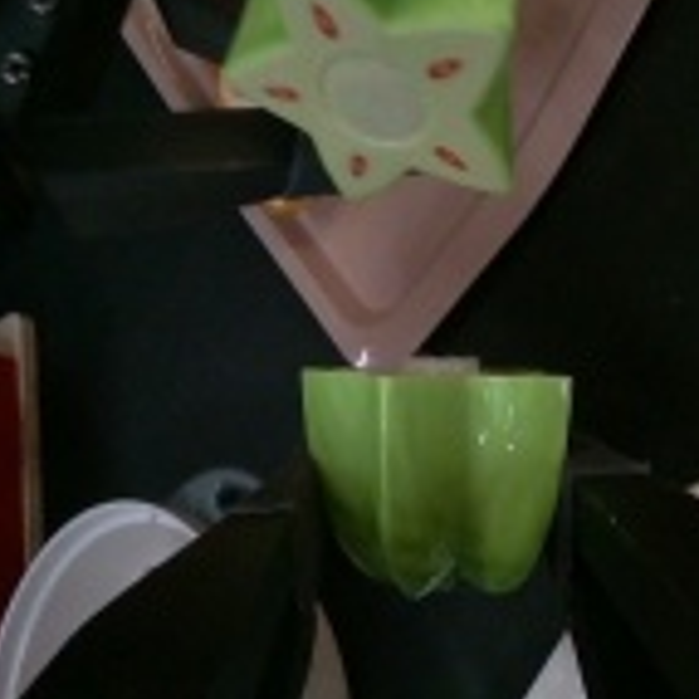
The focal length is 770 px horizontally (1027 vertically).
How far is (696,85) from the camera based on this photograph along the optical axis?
22.7 cm

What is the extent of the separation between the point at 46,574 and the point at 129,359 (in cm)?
9.1

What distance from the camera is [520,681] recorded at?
9.06 inches

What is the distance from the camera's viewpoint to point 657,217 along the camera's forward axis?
228 mm

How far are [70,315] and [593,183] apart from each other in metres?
0.228

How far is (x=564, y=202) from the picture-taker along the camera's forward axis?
0.798ft

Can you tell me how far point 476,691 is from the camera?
0.236m

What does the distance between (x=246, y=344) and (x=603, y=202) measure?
13.8 cm

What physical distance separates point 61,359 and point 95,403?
0.027 m

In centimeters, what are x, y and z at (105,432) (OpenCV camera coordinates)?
(-10.1, 2.6, 32.7)

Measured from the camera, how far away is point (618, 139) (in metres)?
0.237

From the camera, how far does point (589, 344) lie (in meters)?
0.234

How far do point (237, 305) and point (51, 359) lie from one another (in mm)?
100

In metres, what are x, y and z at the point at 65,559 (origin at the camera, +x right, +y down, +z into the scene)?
(-0.089, 0.050, 0.248)

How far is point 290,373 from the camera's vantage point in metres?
0.286

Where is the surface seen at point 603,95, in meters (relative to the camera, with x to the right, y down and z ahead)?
(0.082, -0.062, 0.241)

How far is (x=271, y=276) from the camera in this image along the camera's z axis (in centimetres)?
29.6
